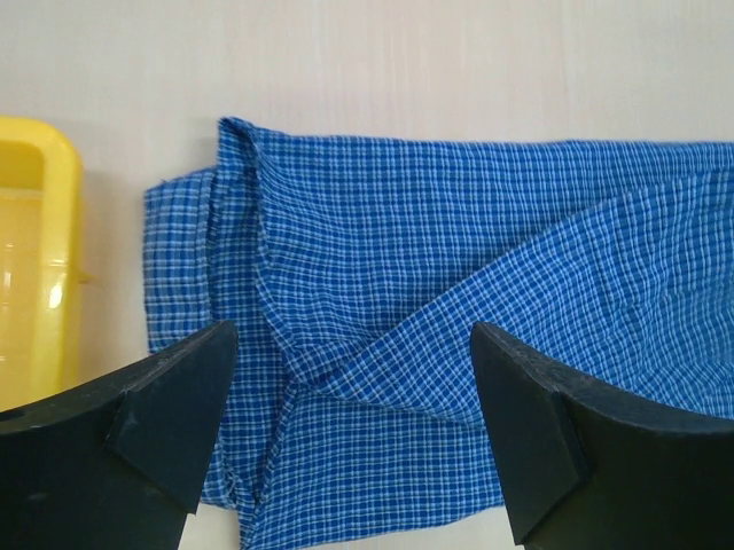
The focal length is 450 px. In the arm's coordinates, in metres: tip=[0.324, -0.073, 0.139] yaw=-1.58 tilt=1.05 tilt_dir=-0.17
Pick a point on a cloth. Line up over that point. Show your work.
Cloth: at (356, 254)
Where the gripper would land: (313, 336)
Offset right in the image ≈ 0.029 m
Offset up in the image ≈ 0.049 m
Image right, in the arm's axes = (cos(yaw), sin(yaw)) = (cos(-1.58), sin(-1.58)) = (-0.009, -1.000)
Image up, in the arm's axes = (-sin(yaw), cos(yaw)) = (1.000, -0.009)
Move = offset right · image right + offset up · image up = 0.029 · (-0.009, -1.000) + 0.049 · (1.000, -0.009) = (0.049, -0.029) m
Target = tip + move = (0.324, -0.073) + (0.049, -0.029) = (0.373, -0.102) m
Length of the move = √(0.049² + (-0.029)²) = 0.057 m
Lined up already (within 0.02 m)? 0.057 ≥ 0.02, so no
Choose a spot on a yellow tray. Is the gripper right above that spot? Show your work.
Yellow tray: at (39, 160)
Where the gripper would land: (313, 336)
Offset right in the image ≈ -0.126 m
Offset up in the image ≈ 0.077 m
Image right, in the arm's axes = (cos(yaw), sin(yaw)) = (cos(-1.58), sin(-1.58)) = (-0.009, -1.000)
Image up, in the arm's axes = (-sin(yaw), cos(yaw)) = (1.000, -0.009)
Move = offset right · image right + offset up · image up = -0.126 · (-0.009, -1.000) + 0.077 · (1.000, -0.009) = (0.078, 0.125) m
Target = tip + move = (0.324, -0.073) + (0.078, 0.125) = (0.402, 0.052) m
Length of the move = √(0.078² + 0.125²) = 0.147 m
Lined up (within 0.02 m)? 0.147 ≥ 0.02, so no
